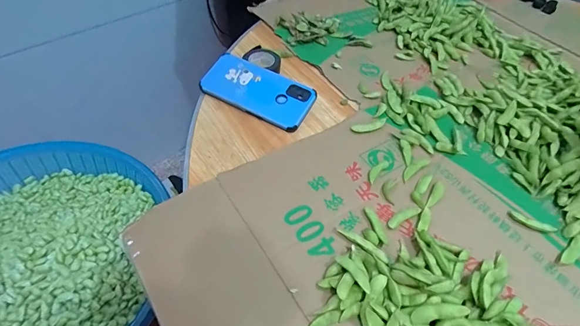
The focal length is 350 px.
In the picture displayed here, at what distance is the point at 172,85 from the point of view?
3.867ft

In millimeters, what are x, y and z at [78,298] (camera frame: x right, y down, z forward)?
(-257, 165, 422)

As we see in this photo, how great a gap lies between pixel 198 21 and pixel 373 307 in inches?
41.07

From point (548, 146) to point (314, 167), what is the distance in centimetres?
31.6

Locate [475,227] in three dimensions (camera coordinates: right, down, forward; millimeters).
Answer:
(217, 76, 406)

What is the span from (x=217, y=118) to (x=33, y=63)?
1.451 ft

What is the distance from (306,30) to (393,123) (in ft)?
0.82

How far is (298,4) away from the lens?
0.75 metres

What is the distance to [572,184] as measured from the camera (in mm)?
431

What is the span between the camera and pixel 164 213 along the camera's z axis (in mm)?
380

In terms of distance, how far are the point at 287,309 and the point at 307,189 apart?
0.14 m

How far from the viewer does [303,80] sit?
1.817 feet

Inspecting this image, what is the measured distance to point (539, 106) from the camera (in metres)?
0.50

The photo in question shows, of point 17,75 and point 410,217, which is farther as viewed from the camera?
point 17,75

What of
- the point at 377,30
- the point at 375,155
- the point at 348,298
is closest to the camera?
the point at 348,298

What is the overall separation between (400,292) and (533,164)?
0.27 metres

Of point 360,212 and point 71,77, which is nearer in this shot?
point 360,212

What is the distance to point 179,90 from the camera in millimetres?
1212

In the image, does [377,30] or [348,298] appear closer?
[348,298]

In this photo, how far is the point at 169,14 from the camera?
3.287 feet

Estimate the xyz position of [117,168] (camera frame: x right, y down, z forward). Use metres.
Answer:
(-0.307, 0.010, 0.617)

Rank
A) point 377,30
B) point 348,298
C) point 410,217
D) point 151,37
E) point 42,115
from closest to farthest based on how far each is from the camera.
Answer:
1. point 348,298
2. point 410,217
3. point 377,30
4. point 42,115
5. point 151,37

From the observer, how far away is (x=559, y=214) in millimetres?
426
